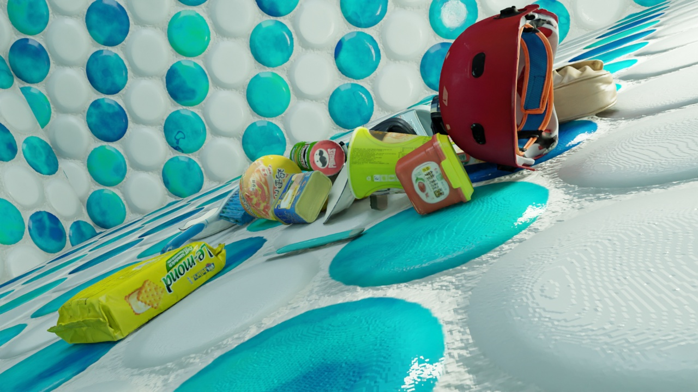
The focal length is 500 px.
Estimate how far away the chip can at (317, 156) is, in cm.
107.0
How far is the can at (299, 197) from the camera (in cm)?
93.7
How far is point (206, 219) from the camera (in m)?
1.292
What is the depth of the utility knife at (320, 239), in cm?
73.0
